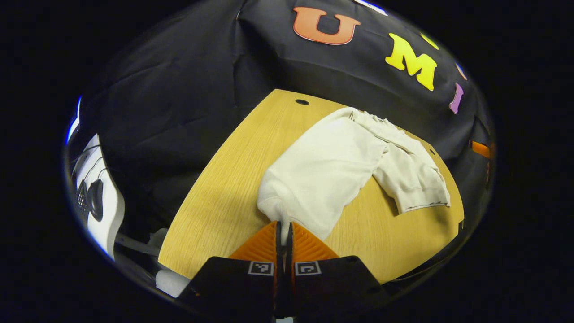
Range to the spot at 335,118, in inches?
14.2in
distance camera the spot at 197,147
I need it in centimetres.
63.1cm
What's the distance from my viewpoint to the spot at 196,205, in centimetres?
15.2cm
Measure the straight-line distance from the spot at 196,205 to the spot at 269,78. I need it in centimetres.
66.8cm
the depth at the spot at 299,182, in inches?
7.7in
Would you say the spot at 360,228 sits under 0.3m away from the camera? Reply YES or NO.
YES
